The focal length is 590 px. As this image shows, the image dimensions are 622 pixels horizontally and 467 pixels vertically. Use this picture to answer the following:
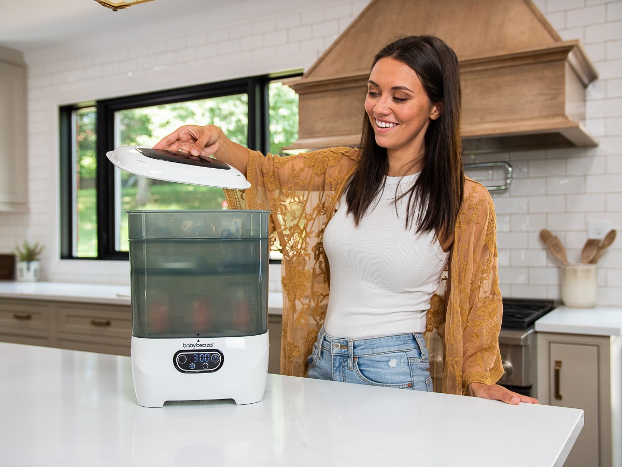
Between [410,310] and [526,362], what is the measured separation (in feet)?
2.82

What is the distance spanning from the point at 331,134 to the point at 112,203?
1965mm

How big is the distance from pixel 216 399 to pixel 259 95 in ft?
8.12

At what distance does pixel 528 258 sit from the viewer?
253 cm

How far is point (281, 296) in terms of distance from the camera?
9.57 feet

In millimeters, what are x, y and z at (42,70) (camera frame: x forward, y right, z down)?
(4008, -1840, -1116)

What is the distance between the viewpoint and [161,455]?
0.75 metres

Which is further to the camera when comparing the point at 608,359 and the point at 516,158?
the point at 516,158

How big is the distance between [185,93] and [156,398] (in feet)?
9.29

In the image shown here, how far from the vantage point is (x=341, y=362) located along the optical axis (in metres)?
1.29

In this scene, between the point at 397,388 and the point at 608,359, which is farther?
the point at 608,359

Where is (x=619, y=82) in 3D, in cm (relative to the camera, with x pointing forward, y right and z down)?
(236, 124, -61)

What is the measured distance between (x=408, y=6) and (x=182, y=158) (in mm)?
1686

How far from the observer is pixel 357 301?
4.27ft

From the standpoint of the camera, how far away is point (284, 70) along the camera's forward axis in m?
3.12

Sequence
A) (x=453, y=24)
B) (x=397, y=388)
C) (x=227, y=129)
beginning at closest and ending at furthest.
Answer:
1. (x=397, y=388)
2. (x=453, y=24)
3. (x=227, y=129)

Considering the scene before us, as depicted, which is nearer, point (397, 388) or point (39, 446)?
point (39, 446)

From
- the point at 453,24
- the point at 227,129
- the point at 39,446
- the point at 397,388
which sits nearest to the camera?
the point at 39,446

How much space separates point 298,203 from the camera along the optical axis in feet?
4.97

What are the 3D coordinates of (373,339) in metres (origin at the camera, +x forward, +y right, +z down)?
(1.27, 0.14, 0.23)

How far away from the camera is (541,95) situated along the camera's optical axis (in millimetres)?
2039

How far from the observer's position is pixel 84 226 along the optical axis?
3.97 metres

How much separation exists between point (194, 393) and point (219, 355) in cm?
7
